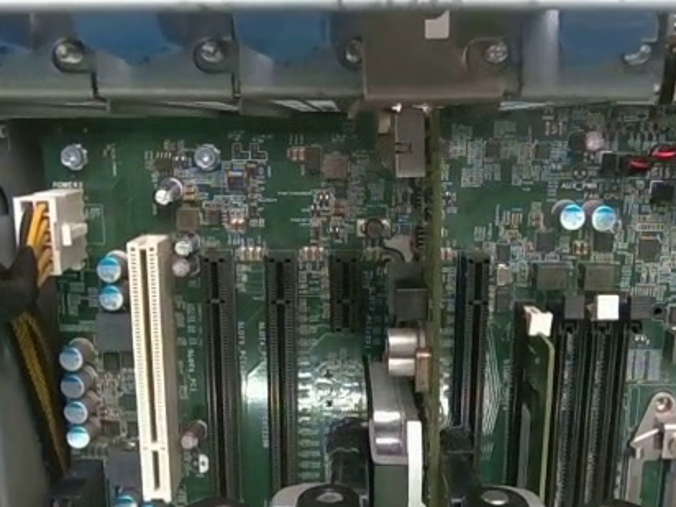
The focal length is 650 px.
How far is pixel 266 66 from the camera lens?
9.2 cm

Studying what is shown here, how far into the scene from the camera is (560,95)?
3.73 inches

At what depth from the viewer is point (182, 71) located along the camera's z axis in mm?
94

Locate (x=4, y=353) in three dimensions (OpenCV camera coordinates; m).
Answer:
(-0.100, 0.030, 0.196)

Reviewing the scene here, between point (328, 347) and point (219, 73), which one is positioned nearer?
point (219, 73)

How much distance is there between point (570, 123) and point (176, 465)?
0.553ft

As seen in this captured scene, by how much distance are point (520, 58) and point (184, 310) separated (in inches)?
5.95

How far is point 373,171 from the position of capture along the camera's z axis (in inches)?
8.02

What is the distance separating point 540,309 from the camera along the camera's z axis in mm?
210

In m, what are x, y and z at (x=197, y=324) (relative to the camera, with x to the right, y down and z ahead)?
(-0.046, 0.023, 0.214)

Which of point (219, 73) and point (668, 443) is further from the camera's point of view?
point (668, 443)

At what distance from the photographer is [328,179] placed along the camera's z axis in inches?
8.03

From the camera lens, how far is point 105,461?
0.223 meters

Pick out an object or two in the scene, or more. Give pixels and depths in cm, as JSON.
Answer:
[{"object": "thin dark gpu card", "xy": [399, 465], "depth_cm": 12.9}, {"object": "green motherboard", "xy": [328, 261], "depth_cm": 20.6}]

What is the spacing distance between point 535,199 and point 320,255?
0.071 metres

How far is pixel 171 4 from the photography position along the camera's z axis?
5.3 centimetres
